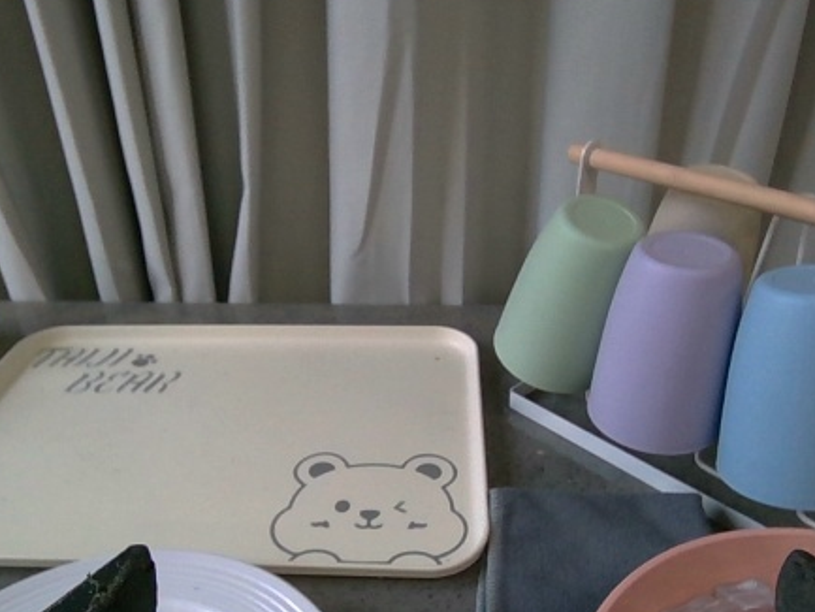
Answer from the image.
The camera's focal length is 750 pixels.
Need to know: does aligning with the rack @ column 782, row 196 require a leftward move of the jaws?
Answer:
No.
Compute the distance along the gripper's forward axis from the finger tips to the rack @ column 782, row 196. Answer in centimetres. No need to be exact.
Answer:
34 cm in the pointing direction.
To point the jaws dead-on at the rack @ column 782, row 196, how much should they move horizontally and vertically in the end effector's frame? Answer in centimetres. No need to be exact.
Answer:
The gripper should go 20 cm right and 4 cm down.
